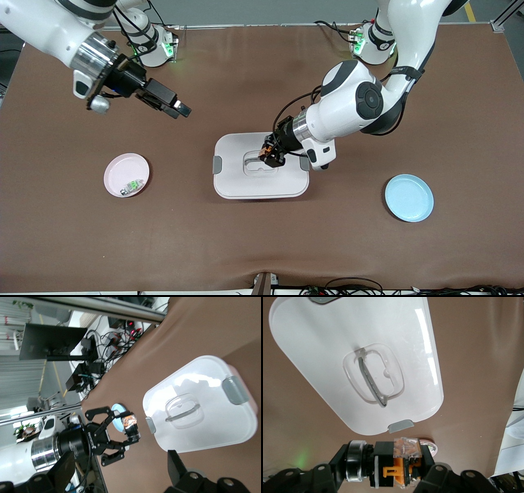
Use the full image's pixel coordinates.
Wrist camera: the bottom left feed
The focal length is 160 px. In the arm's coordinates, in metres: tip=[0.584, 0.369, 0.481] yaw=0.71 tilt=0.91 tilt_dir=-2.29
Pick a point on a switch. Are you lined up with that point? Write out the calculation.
Switch: at (131, 422)
Spot straight below the gripper: (236, 400)
Offset right in the image: about -0.175 m
Offset up in the image: about -0.062 m
Image right, in the arm's axes = (cos(yaw), sin(yaw)) = (cos(0.71), sin(0.71)) = (0.758, 0.652)
Image up, in the arm's axes = (-sin(yaw), cos(yaw)) = (-0.652, 0.758)
Move = offset right * image right + offset up * image up = -0.175 * (0.758, 0.652) + (-0.062) * (-0.652, 0.758) = (-0.092, -0.161) m
Goal = tip + move = (0.584, 0.369) + (-0.092, -0.161) = (0.492, 0.208) m
Length of the move = sqrt((-0.092)^2 + (-0.161)^2) = 0.185 m
Lined up (within 0.02 m)? 0.185 >= 0.02, so no
